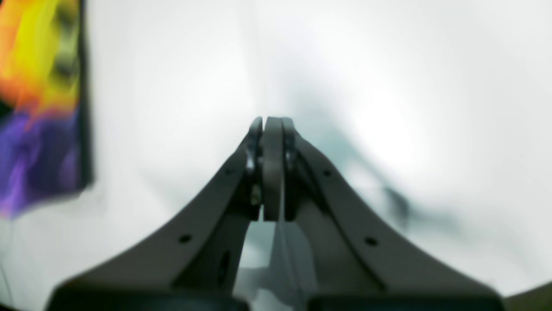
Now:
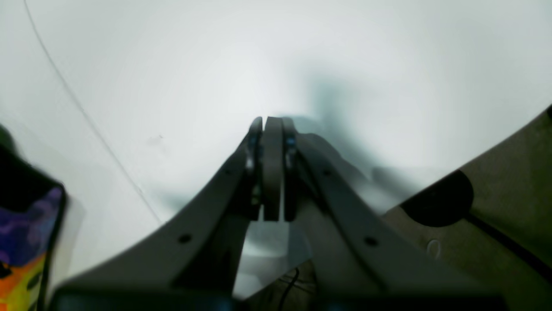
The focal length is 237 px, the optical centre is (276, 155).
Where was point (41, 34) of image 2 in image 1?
out of view
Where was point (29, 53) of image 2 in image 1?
out of view
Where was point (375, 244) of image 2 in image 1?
on the gripper
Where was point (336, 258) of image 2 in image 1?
on the gripper
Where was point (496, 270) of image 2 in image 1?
out of view
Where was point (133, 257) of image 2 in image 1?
on the gripper
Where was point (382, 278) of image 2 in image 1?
on the gripper
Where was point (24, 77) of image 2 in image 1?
out of view
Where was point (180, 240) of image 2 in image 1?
on the gripper
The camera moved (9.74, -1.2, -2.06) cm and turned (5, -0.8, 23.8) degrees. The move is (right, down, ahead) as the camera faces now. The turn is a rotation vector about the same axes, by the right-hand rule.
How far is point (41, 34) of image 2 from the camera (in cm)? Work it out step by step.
In image 1: out of view, so can't triangulate
Depth ~ 17.3 cm
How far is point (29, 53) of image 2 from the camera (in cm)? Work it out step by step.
In image 1: out of view, so can't triangulate
Depth ~ 17.7 cm
